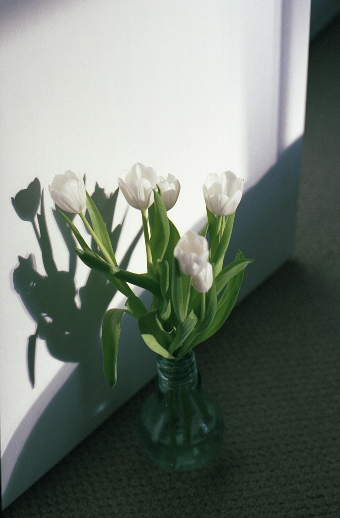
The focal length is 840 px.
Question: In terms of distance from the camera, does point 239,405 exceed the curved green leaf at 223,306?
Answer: Yes

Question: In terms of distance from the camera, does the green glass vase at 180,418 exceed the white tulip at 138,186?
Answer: Yes

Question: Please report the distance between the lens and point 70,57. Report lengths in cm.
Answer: 104.4 centimetres

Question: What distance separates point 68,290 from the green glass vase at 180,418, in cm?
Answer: 25.2 centimetres

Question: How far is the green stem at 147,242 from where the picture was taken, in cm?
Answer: 113.4 centimetres

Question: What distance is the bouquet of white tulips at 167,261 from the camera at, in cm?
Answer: 110.7 centimetres

